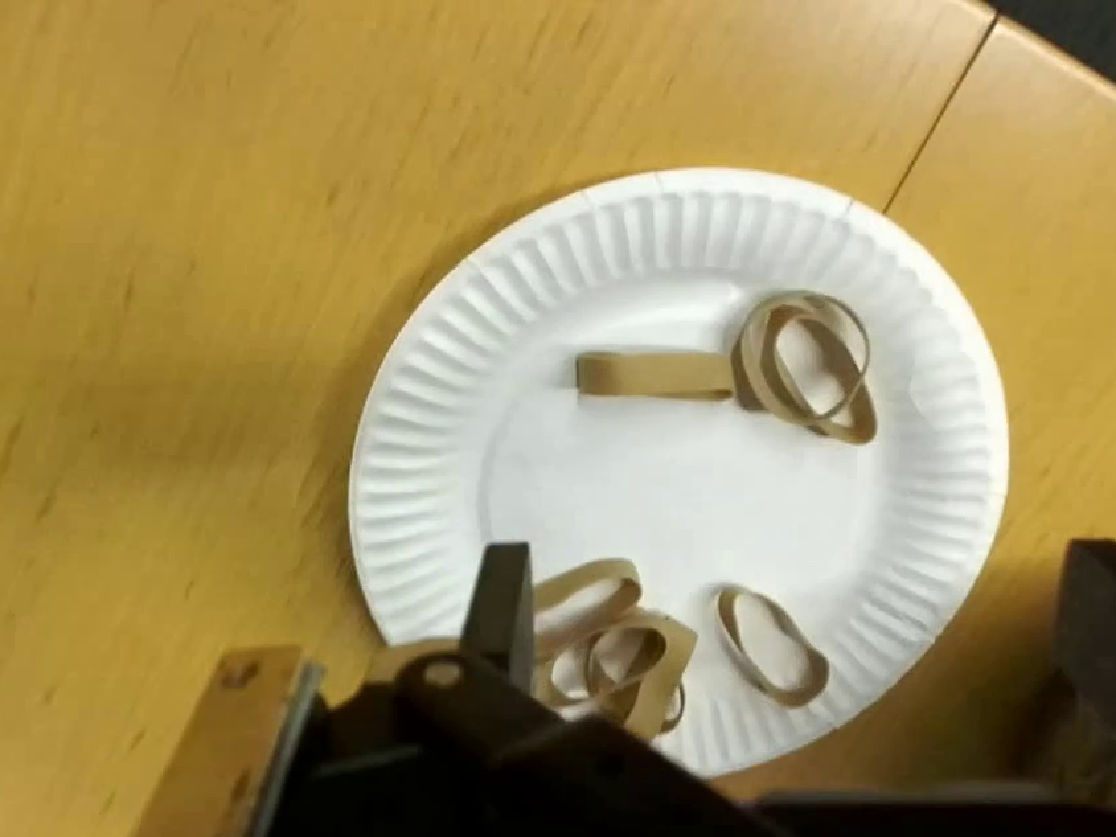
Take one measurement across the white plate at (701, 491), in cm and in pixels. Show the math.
Physical size ≈ 22.0 cm
Opposite edges: (404, 329), (977, 572)
Size in pixels = √((977 − 404)² + (572 − 329)²) = 622 px
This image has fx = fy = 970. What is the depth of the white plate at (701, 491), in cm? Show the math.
Distance from the camera = focal length × physical size / size in pixels = 970 × 22.0 / 622 = 34.3 cm
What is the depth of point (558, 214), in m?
0.287
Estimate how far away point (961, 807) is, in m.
0.092
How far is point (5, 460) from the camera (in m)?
0.308
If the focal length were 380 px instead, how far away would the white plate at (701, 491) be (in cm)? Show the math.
Distance from the camera = focal length × physical size / size in pixels = 380 × 22.0 / 622 = 13.4 cm
